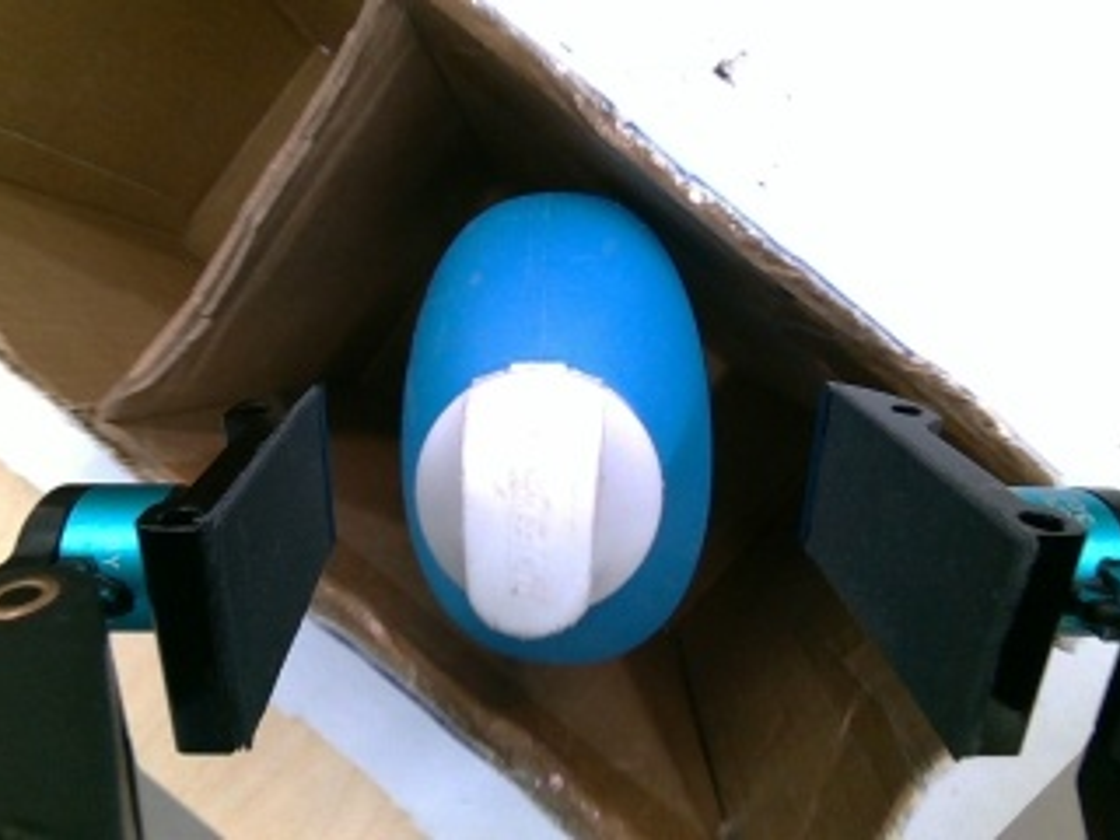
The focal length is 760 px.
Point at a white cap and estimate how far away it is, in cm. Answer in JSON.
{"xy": [537, 463], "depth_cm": 8.7}
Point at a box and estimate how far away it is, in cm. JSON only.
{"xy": [173, 183], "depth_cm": 27.7}
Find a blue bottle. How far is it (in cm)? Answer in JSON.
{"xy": [558, 393], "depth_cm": 8.9}
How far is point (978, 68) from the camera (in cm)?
26.2
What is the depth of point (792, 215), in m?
0.273
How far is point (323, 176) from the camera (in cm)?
14.8
